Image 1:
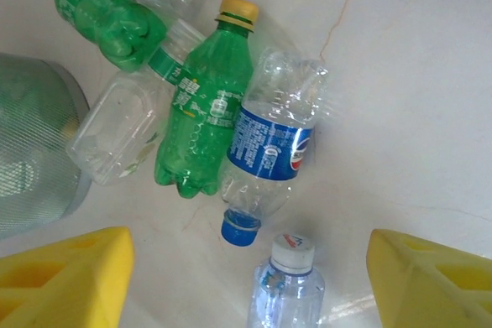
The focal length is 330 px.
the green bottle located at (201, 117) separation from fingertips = 16.2 centimeters
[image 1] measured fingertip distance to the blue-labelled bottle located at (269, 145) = 13.5 centimeters
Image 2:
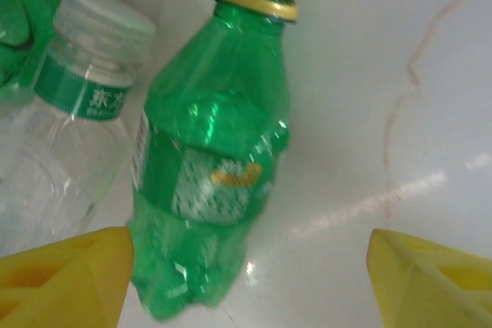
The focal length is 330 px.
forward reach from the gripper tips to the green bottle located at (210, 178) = 2.4 centimeters
